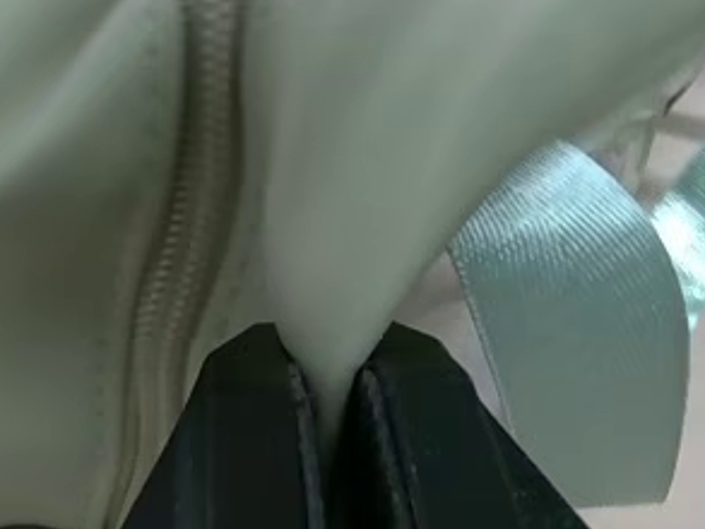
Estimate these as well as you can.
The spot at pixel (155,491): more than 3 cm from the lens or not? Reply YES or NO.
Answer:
YES.
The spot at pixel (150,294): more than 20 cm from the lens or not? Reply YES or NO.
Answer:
NO.
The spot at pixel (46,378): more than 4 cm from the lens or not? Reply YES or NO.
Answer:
YES.
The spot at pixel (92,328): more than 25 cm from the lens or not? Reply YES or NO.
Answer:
NO.
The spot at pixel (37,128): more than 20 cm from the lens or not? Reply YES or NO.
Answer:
NO.
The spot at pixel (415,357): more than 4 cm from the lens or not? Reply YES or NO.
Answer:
YES.
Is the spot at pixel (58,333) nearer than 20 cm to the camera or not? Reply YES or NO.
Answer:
YES.
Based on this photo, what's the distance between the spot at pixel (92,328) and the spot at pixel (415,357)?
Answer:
Roughly 4.0 cm.
